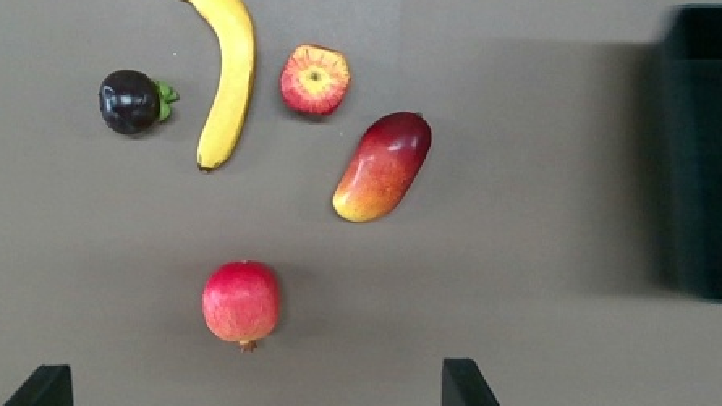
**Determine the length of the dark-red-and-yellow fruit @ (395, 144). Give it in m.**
0.116 m.

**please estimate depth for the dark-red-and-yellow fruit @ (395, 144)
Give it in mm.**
586 mm.

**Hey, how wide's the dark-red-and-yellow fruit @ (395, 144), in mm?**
59 mm.

